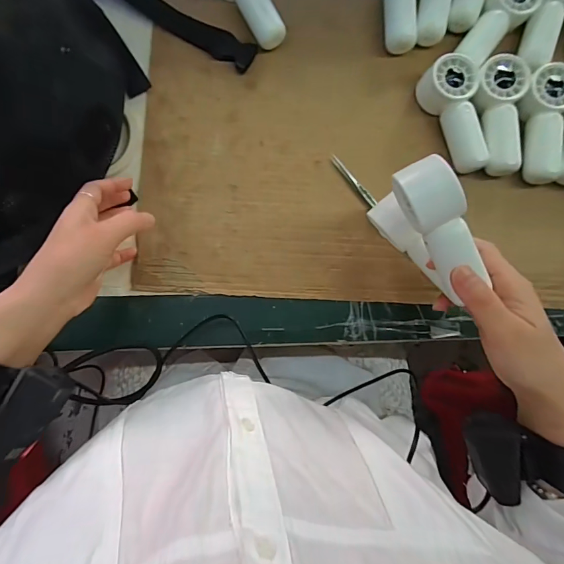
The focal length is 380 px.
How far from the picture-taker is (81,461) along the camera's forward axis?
23.4 cm

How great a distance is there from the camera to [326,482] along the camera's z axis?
23.3 cm

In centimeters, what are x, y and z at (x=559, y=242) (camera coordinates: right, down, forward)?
(26.4, -3.9, 39.9)

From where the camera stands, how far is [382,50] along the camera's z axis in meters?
0.405

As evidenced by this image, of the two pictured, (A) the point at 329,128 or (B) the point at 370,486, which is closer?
(B) the point at 370,486

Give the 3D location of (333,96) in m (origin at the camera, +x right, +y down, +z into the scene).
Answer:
(0.052, -0.196, 0.402)

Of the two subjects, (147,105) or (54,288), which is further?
(147,105)

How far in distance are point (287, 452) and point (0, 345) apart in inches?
7.72

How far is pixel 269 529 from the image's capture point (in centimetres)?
19.8

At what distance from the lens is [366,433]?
28.1 centimetres

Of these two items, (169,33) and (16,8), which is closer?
(16,8)

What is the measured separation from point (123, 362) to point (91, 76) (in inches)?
13.56

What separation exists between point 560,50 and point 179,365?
0.555 metres

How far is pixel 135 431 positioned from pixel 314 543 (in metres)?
0.134

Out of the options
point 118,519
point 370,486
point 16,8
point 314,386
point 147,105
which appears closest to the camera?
point 118,519

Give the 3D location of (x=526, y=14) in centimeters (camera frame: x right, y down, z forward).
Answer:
(23.9, -26.6, 39.5)

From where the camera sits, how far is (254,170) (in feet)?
1.231

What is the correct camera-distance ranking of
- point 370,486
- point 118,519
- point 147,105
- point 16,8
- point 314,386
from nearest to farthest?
point 118,519, point 370,486, point 16,8, point 147,105, point 314,386

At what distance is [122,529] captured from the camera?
198mm

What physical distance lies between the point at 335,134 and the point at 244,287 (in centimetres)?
18.6

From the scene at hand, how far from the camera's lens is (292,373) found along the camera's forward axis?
44.7cm

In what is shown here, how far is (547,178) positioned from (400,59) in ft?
0.616

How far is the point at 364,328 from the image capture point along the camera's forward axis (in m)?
0.378
